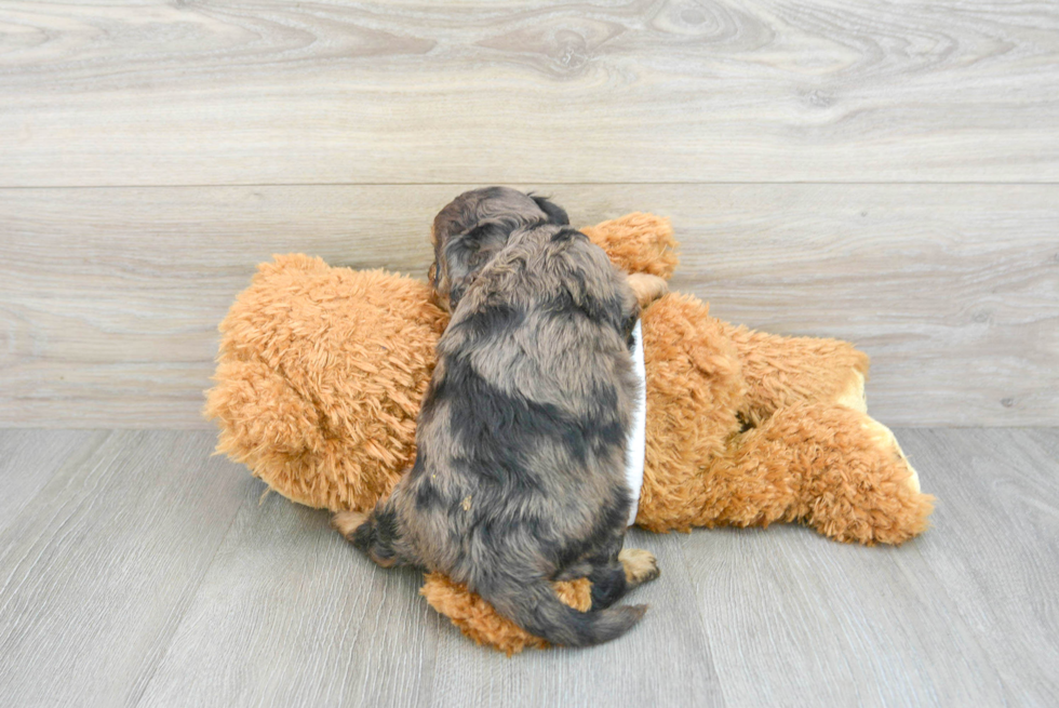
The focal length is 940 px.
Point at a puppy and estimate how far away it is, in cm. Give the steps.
Pixel: (522, 426)
Edge pixels: (522, 196), (522, 624)
Apparent size = 624 − 196 = 428 px
Physical size ≈ 23.6 cm
Depth = focal length × physical size ÷ apparent size = 940 × 23.6 ÷ 428 = 51.8 cm
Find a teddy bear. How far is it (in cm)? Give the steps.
Pixel: (701, 413)
Edge pixels: (215, 375), (901, 451)
Apparent size = √((901 − 215)² + (451 − 375)²) = 690 px
Physical size ≈ 43.4 cm
Depth = focal length × physical size ÷ apparent size = 940 × 43.4 ÷ 690 = 59.1 cm
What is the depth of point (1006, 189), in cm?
65.8
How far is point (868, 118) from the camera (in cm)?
63.9
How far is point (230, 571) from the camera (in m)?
0.589
